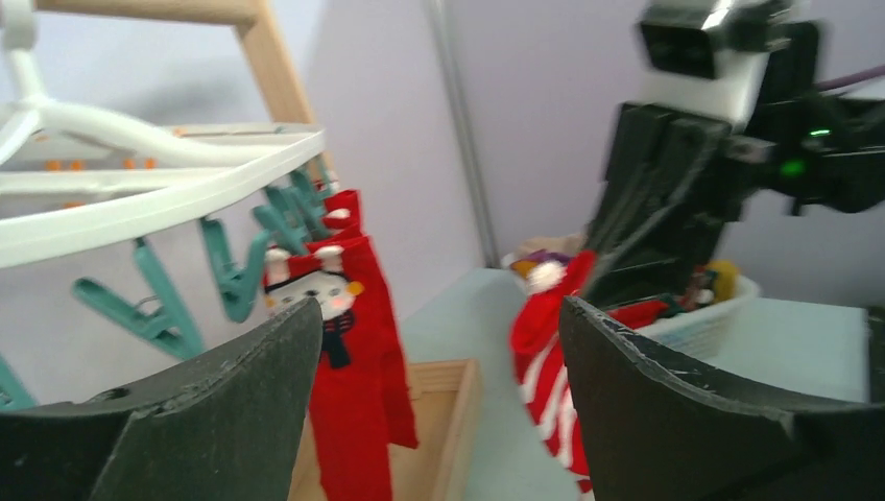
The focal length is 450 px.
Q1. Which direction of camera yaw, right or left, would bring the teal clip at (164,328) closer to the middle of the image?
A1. left

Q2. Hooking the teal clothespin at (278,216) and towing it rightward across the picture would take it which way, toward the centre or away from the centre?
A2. toward the centre

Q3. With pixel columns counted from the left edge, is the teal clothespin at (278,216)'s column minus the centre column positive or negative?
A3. negative

